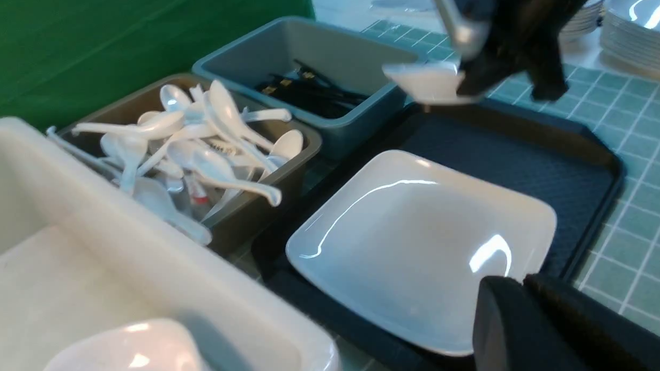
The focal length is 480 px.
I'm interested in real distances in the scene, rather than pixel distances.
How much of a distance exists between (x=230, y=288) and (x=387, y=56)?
49.7 cm

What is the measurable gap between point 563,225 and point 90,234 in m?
0.532

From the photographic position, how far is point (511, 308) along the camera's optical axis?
99 mm

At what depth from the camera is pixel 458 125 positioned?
72.2 cm

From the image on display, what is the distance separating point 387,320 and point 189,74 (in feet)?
1.527

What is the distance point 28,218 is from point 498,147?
2.036 ft

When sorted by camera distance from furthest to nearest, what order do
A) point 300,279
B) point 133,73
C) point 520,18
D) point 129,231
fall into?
point 133,73 > point 300,279 > point 129,231 > point 520,18

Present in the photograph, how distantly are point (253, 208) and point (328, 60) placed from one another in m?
0.388

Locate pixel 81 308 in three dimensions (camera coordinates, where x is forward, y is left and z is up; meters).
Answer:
(0.532, 0.272, -0.135)

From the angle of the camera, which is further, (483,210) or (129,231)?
(483,210)

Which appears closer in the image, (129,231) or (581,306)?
(581,306)

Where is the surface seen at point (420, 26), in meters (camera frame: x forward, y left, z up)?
(0.995, -0.184, 0.326)

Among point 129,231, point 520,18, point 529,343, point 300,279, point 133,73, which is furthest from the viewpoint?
point 133,73

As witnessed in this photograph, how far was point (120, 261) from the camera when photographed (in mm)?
519

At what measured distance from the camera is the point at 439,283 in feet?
1.663

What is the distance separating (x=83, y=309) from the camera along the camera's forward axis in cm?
53.0

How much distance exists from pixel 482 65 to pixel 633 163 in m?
0.359

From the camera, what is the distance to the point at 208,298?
15.25 inches

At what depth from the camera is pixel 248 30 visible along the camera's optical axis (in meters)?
0.817

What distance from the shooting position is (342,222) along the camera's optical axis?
1.901ft

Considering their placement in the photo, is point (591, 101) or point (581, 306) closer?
point (581, 306)

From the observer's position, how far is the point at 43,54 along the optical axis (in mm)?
587

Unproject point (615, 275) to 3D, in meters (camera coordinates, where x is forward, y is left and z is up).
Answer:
(0.505, -0.295, -0.093)
